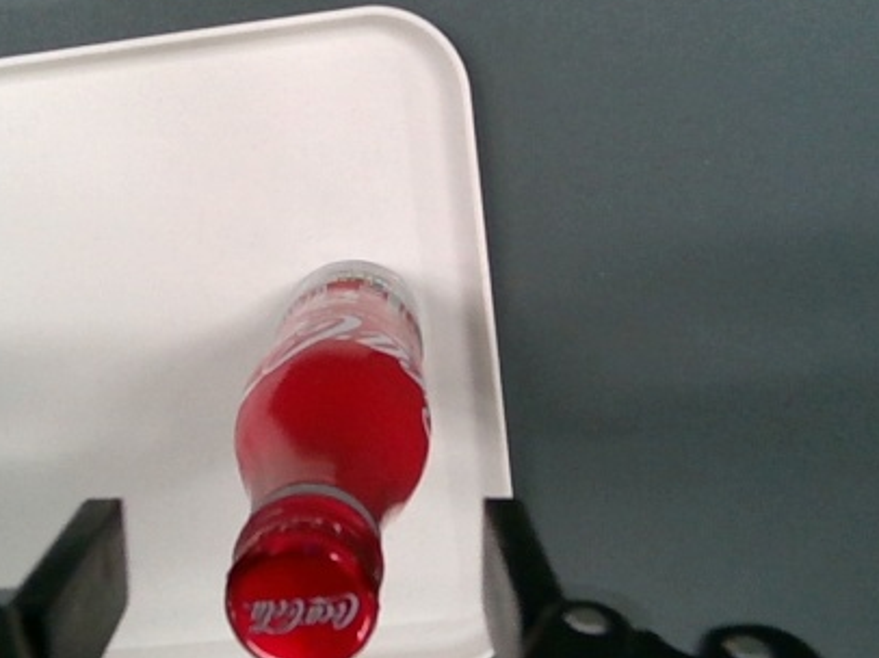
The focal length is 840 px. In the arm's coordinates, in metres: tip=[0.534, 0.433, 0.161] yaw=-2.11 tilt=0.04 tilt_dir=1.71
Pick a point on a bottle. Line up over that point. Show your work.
Bottle: at (332, 427)
Where the gripper would land: (293, 531)
Offset right in the picture: about 0.006 m
Offset up in the picture: about 0.006 m
Picture right, in the arm's axes = (cos(yaw), sin(yaw)) = (cos(-2.11), sin(-2.11)) = (-0.513, -0.858)
Picture up, in the arm's axes = (-sin(yaw), cos(yaw)) = (0.858, -0.513)
Move = offset right * picture right + offset up * picture up = 0.006 * (-0.513, -0.858) + 0.006 * (0.858, -0.513) = (0.002, -0.008) m
Goal = tip + move = (0.534, 0.433) + (0.002, -0.008) = (0.536, 0.425) m
Length of the move = sqrt(0.002^2 + (-0.008)^2) = 0.008 m
Lined up before moving (within 0.02 m)? 0.008 < 0.02, so yes
